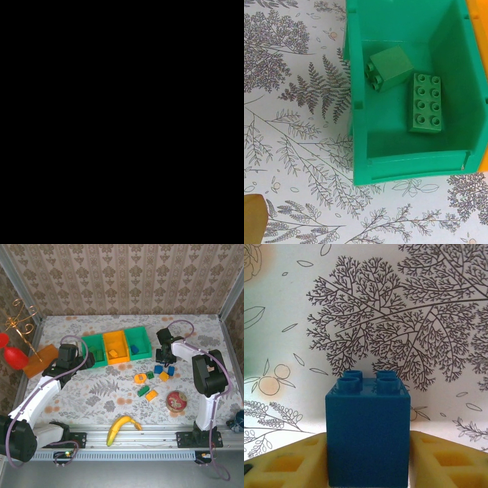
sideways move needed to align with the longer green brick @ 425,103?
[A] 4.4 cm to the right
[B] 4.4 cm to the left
[A]

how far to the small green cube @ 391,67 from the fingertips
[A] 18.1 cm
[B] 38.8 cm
[A]

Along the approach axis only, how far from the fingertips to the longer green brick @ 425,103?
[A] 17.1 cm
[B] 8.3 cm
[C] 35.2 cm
[A]

